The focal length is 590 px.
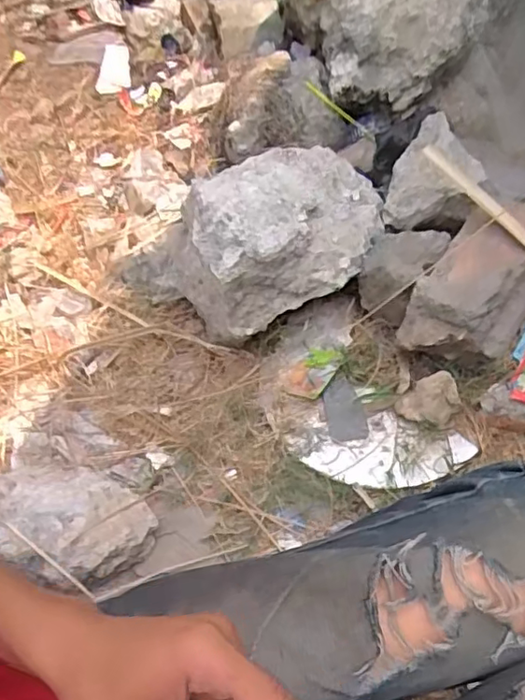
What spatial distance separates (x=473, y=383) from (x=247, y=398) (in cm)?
35.5

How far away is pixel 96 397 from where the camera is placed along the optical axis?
0.984 meters

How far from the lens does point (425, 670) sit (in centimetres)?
33.5

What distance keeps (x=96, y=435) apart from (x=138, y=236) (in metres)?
0.390

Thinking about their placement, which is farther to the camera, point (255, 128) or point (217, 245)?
point (255, 128)

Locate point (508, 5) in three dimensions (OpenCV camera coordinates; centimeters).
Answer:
(52.3, -68.5, 132.6)

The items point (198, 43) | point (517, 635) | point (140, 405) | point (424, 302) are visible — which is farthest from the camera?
point (198, 43)

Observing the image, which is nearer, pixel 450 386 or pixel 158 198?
pixel 450 386

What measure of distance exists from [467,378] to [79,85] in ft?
3.374

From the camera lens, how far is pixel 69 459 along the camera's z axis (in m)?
0.915

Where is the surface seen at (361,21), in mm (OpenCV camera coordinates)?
(182, -535, 1114)

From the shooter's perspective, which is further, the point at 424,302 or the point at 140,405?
the point at 140,405

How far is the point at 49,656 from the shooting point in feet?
0.968

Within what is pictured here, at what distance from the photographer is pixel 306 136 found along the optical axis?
1.187 metres

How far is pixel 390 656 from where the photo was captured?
335 mm

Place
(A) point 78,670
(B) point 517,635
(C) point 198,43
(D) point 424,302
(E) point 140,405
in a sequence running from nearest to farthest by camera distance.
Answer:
(A) point 78,670
(B) point 517,635
(D) point 424,302
(E) point 140,405
(C) point 198,43

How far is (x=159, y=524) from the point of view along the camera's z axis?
2.763 feet

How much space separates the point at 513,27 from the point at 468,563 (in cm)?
134.5

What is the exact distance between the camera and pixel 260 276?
0.889 m

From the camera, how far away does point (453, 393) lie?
883 mm

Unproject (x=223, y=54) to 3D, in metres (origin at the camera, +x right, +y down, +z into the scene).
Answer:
(-0.068, -0.618, 1.457)

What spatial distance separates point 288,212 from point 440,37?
0.471m

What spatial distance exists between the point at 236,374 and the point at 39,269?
15.66 inches
